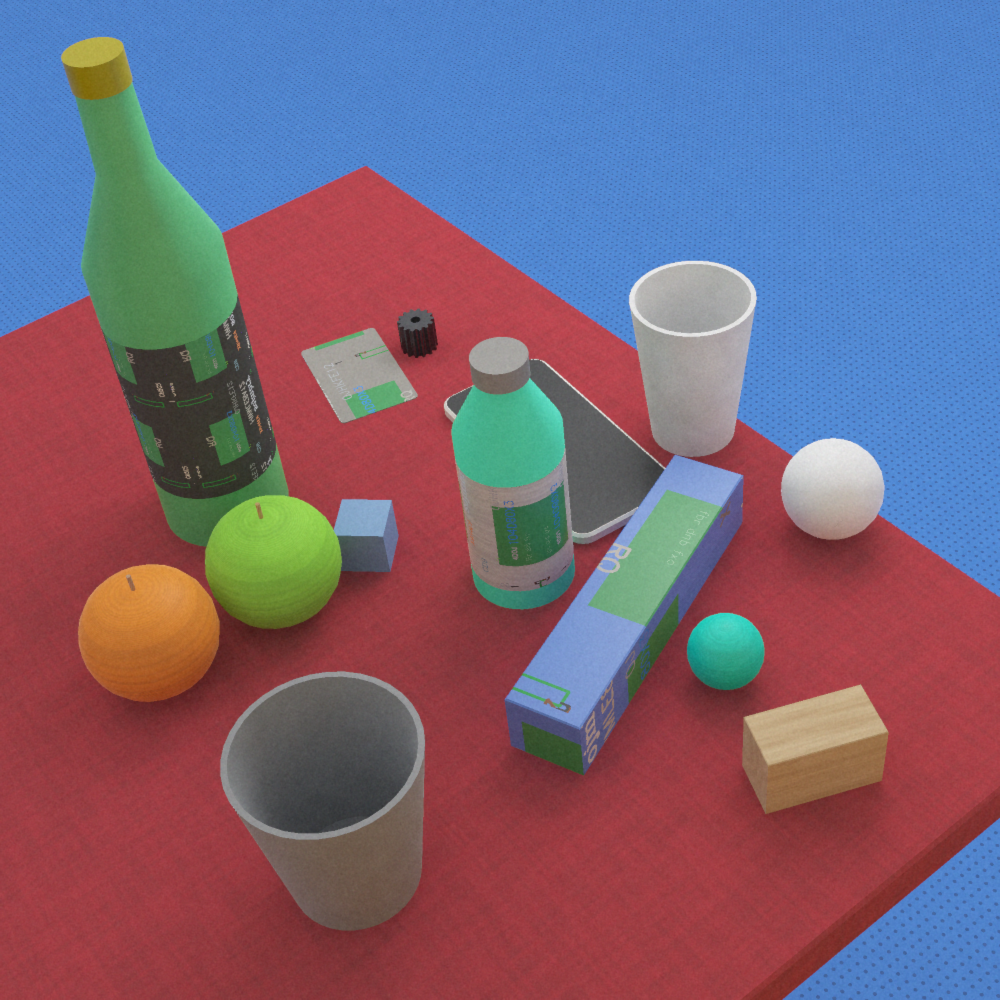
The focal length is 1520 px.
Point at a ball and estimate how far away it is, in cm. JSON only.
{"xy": [832, 489], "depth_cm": 82.6}
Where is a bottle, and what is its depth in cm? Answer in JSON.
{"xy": [168, 311], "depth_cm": 78.8}
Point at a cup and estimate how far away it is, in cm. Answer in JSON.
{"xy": [693, 363], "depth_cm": 86.4}
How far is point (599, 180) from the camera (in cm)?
231.5
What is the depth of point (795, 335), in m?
2.002
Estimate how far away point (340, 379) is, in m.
1.010
